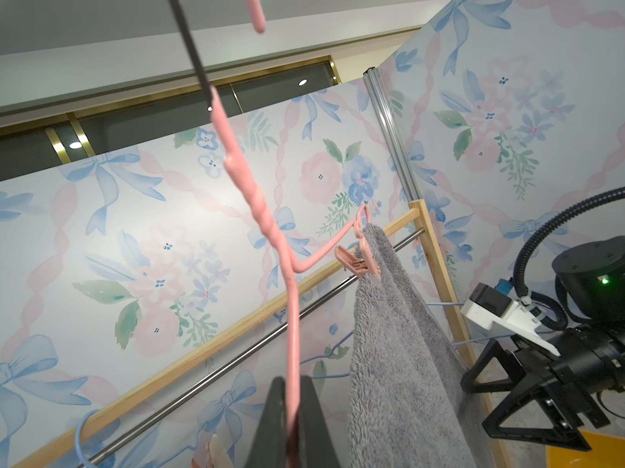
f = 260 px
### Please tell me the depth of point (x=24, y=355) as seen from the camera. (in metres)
Point (x=24, y=355) sits about 0.41 m away.

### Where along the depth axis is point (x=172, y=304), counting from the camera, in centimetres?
I'd say 54 cm.

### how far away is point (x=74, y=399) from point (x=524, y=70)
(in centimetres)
~110 cm

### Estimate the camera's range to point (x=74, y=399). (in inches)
It's 17 in away.

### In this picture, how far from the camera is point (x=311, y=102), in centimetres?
It's roughly 78 cm from the lens.

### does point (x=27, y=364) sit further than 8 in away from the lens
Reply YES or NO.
YES

